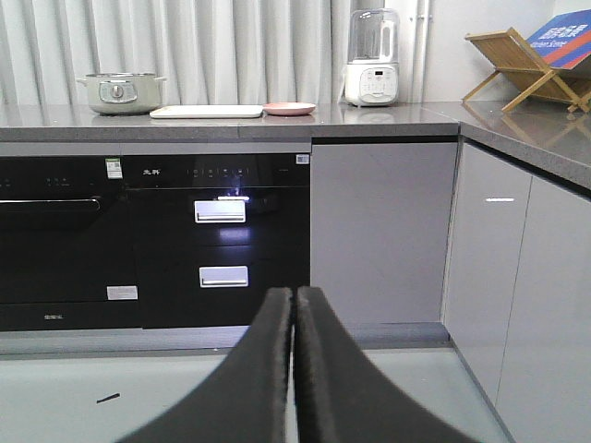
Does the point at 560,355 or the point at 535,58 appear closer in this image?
the point at 560,355

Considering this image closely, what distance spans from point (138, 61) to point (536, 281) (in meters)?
1.682

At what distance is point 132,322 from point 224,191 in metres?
0.592

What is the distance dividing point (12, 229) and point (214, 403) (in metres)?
1.675

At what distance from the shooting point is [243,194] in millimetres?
1483

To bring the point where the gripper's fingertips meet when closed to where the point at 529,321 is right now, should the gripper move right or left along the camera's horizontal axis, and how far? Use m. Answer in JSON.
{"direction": "right", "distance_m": 0.529}

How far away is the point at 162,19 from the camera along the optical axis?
1.861 metres

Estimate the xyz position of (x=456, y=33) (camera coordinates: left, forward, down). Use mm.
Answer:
(-670, 1935, -729)

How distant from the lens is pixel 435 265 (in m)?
1.584

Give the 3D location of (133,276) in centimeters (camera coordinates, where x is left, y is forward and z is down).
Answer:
(55.4, 156.1, 23.6)

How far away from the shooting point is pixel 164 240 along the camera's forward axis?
1.524m

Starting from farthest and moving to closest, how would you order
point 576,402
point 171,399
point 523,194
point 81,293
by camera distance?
point 81,293 > point 171,399 > point 523,194 > point 576,402

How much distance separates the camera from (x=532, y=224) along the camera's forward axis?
1.033m

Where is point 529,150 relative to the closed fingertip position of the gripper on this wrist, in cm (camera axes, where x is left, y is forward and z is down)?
(-51.9, 90.9, -15.6)

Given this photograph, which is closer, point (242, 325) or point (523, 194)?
point (523, 194)

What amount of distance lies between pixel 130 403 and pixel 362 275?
2.776 ft

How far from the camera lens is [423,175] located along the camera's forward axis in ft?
4.838

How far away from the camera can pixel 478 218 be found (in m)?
1.319

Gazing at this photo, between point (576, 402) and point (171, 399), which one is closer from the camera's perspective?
point (576, 402)

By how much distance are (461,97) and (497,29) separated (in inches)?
11.89

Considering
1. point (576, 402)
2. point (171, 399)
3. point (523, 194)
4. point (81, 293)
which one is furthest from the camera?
point (81, 293)

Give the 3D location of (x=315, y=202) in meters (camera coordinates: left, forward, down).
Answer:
(-0.062, 1.496, -0.015)

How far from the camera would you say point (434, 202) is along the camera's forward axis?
150.6 centimetres

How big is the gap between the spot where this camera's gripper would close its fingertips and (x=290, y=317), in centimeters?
2.2

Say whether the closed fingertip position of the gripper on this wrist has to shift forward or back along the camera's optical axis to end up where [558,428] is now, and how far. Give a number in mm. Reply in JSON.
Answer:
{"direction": "forward", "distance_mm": 820}

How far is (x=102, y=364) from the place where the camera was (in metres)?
1.618

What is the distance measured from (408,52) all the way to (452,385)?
131.0 centimetres
